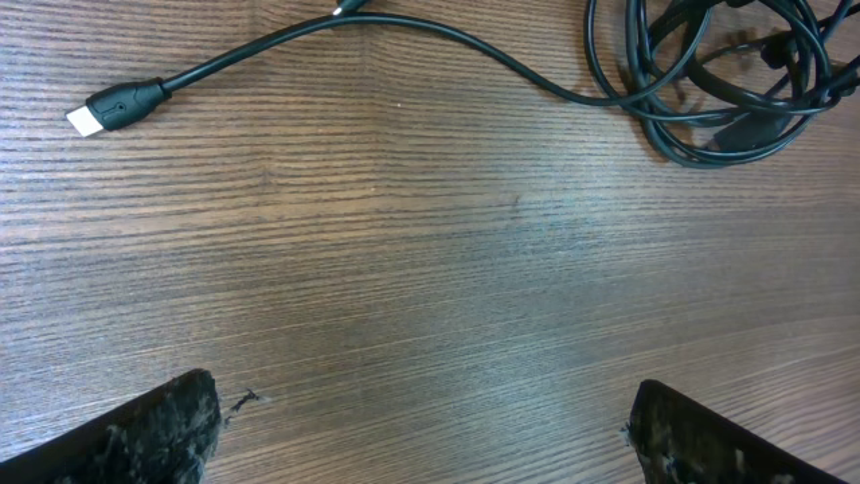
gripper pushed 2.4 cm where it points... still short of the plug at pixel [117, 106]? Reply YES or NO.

YES.

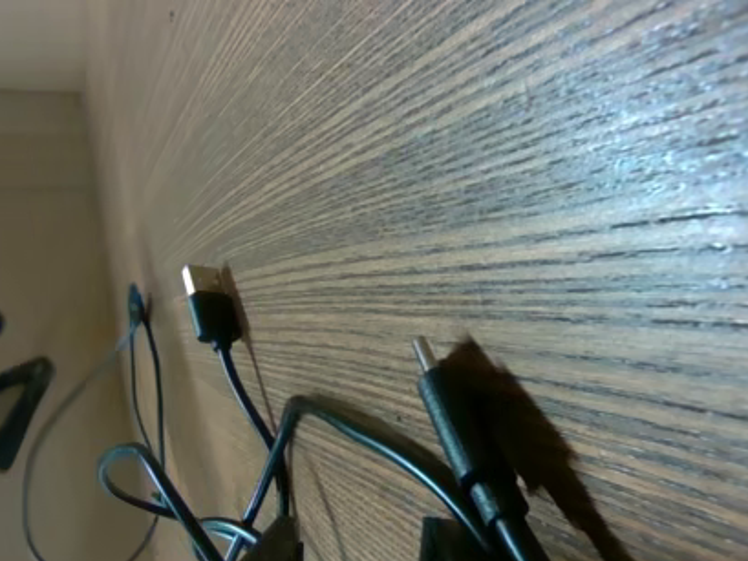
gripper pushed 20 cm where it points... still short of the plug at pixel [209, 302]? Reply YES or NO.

NO.

